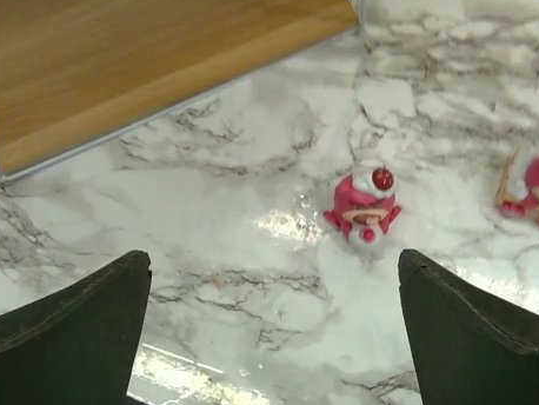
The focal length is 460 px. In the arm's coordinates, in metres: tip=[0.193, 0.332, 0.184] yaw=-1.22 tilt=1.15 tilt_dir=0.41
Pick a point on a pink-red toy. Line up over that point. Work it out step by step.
Pink-red toy: pixel (365, 211)
Spot straight below the gripper: (312, 300)
Offset right in the picture ≈ 0.036 m
Offset up in the picture ≈ 0.048 m
Picture right, in the arm's axes = (cos(yaw), sin(yaw)) = (cos(-1.22), sin(-1.22)) = (0.344, -0.939)
Picture up, in the arm's axes = (-sin(yaw), cos(yaw)) = (0.939, 0.344)
Move = offset right × picture right + offset up × picture up = 0.036 × (0.344, -0.939) + 0.048 × (0.939, 0.344) = (0.057, -0.017) m
Goal = tip + move = (0.193, 0.332) + (0.057, -0.017) = (0.250, 0.315) m
Distance to move = √(0.057² + (-0.017)²) = 0.059 m
Lined up before moving (within 0.02 m)? 0.059 ≥ 0.02, so no
